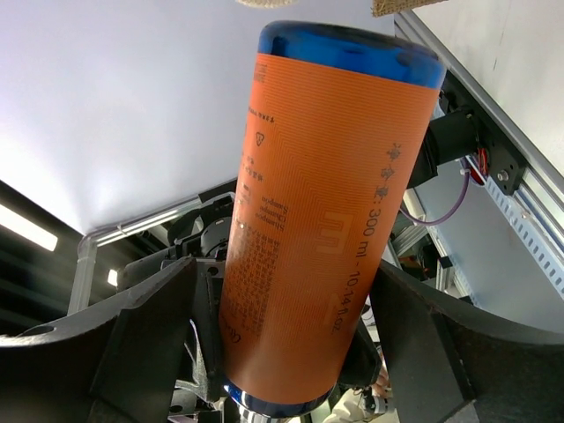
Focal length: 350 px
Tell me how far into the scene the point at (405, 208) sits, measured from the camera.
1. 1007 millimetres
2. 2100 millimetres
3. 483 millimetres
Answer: 1
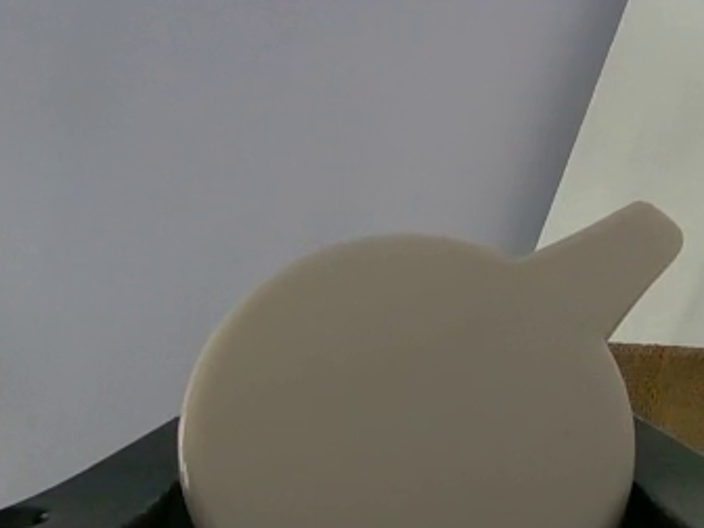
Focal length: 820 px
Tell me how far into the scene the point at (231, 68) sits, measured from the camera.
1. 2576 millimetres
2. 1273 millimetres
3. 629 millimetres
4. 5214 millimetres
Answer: 3
